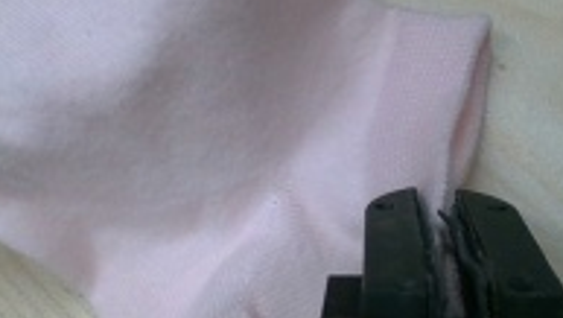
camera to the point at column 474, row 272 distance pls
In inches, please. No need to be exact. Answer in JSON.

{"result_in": 3}

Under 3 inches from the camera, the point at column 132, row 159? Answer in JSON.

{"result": false}

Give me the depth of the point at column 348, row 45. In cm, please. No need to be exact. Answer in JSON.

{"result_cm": 11}

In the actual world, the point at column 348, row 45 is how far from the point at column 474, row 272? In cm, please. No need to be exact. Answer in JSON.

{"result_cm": 5}

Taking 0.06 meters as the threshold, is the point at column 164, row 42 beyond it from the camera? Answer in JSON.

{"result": true}

